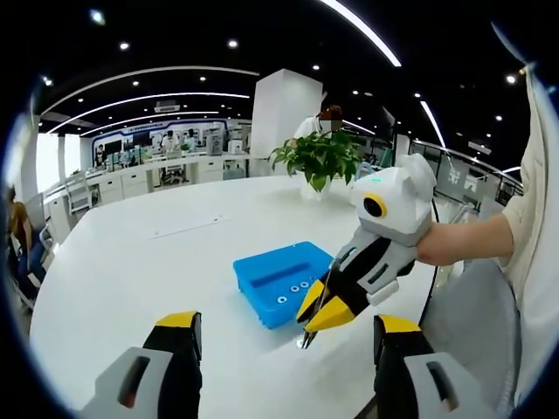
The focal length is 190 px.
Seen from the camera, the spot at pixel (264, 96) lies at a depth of 2897 millimeters.
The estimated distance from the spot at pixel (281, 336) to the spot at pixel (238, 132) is 6142 millimeters.
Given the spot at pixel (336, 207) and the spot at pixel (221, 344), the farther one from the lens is the spot at pixel (336, 207).
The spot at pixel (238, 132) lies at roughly 5200 millimeters from the camera.
